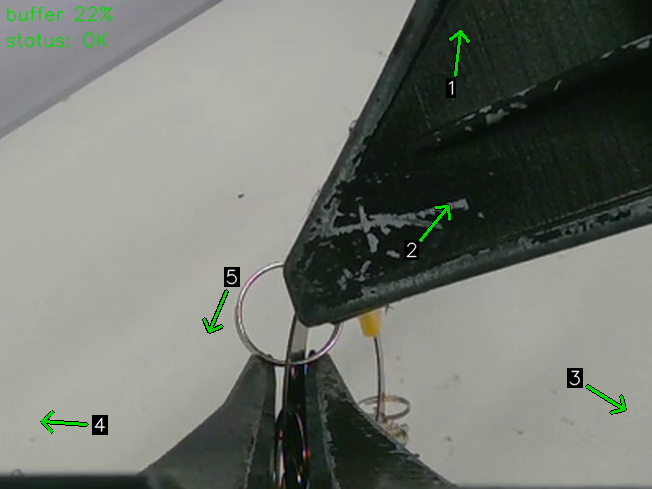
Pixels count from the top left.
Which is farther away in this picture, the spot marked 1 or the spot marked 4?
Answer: spot marked 4
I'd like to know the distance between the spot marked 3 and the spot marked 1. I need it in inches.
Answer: 13.8
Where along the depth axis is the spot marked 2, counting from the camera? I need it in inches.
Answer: 4.5
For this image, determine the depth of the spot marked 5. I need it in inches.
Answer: 17.7
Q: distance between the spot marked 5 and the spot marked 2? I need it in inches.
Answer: 14.1
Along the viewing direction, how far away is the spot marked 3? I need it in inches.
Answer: 15.4
